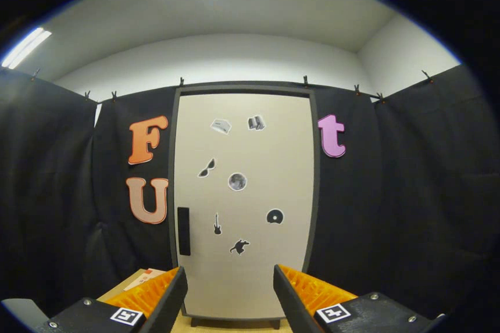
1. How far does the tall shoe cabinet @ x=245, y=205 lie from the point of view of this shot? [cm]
42.3 cm
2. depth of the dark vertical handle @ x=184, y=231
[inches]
16.9 in
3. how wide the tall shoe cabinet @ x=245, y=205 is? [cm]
33.4 cm
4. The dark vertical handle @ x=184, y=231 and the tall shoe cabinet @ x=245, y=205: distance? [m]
0.160 m
